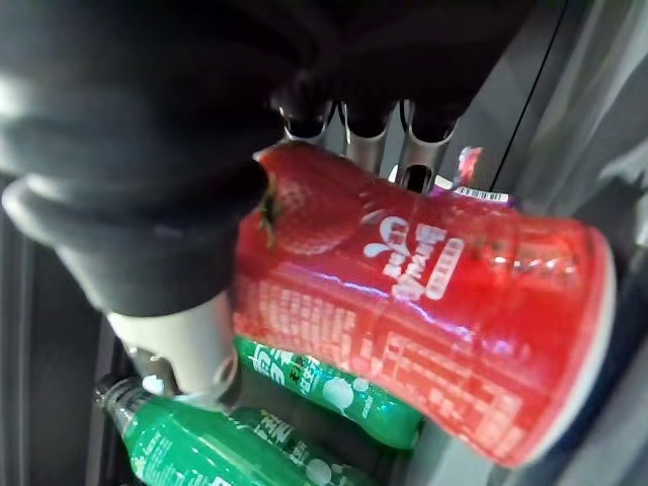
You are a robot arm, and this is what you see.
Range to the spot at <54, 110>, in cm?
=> about 3.9 centimetres
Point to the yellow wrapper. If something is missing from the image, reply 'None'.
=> None
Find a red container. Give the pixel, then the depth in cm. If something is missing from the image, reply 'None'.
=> <426, 313>, 7.7 centimetres
